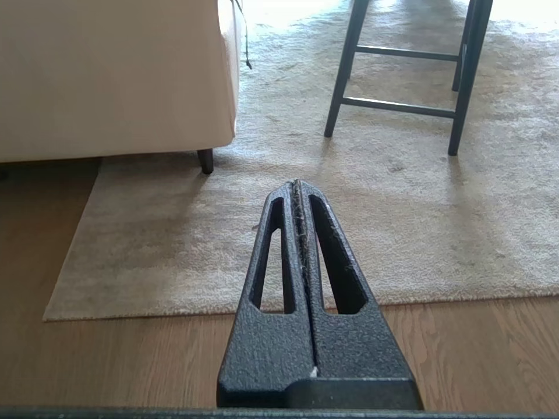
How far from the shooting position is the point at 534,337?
0.767m

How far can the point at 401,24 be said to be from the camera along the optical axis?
66.76 inches

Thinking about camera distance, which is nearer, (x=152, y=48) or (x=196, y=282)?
(x=152, y=48)

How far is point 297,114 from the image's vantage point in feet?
4.166

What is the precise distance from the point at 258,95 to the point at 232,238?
2.094 ft

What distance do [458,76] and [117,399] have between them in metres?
1.347

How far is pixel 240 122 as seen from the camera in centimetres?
124.7

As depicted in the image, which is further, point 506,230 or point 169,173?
point 169,173

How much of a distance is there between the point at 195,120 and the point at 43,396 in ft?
2.144

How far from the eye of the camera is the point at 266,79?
4.654 ft

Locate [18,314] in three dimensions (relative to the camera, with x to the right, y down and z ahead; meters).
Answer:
(-0.593, 0.238, 0.821)

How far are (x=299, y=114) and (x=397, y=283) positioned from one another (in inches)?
26.56

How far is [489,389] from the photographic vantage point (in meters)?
0.701

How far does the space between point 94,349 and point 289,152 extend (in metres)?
0.731

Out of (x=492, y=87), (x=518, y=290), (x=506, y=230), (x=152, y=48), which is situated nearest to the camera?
(x=152, y=48)

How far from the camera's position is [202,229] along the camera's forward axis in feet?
3.134

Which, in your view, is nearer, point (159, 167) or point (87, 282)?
point (87, 282)

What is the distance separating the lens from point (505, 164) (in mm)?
1088

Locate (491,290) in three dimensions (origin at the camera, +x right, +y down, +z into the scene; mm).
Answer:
(456, 176, 829)

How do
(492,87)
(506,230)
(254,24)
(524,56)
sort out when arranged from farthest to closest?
(254,24) > (524,56) > (492,87) > (506,230)

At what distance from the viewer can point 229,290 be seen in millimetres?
840

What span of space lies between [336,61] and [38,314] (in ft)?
4.259

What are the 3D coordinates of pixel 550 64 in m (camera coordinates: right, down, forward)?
(0.998, -0.535, 1.430)
